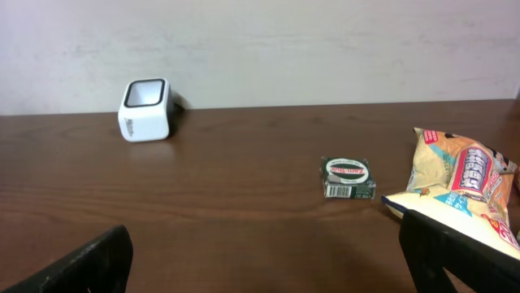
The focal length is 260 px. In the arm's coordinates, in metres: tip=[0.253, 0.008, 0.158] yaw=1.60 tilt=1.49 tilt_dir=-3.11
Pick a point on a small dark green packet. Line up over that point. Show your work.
Small dark green packet: pixel (347, 180)
Where the gripper would land: below the picture
Error right in the picture ≈ 0.110 m
Error up in the picture ≈ 0.213 m
Picture right, in the arm's axes = (cos(yaw), sin(yaw)) = (cos(1.60), sin(1.60)) = (-0.029, 1.000)
Picture up, in the arm's axes = (-sin(yaw), cos(yaw)) = (-1.000, -0.029)
Move = error right * picture right + error up * picture up = 0.110 * (-0.029, 1.000) + 0.213 * (-1.000, -0.029) = (-0.216, 0.104) m
New position = tip + move = (0.253, 0.008) + (-0.216, 0.104) = (0.037, 0.112) m
Length of the move = sqrt((-0.216)^2 + 0.104^2) = 0.240 m
Lined up before moving (within 0.02 m)? 0.240 >= 0.02, so no
